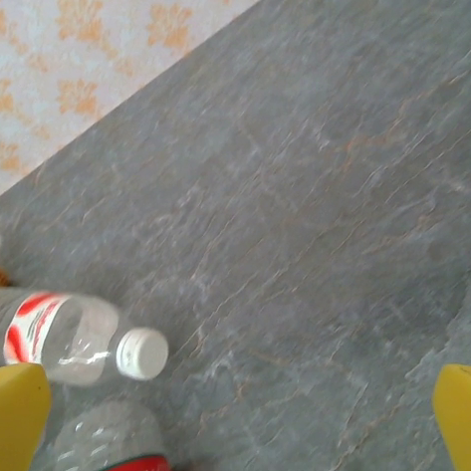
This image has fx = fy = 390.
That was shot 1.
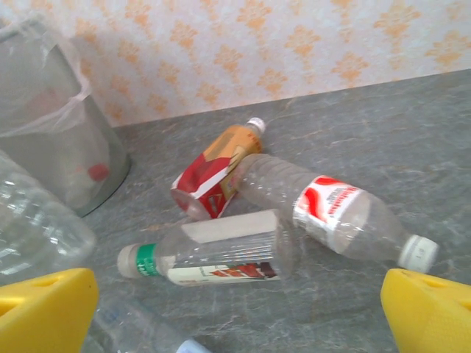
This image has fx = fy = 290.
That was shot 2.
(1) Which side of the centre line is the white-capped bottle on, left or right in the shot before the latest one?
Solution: left
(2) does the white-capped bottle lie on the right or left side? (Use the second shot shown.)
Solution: right
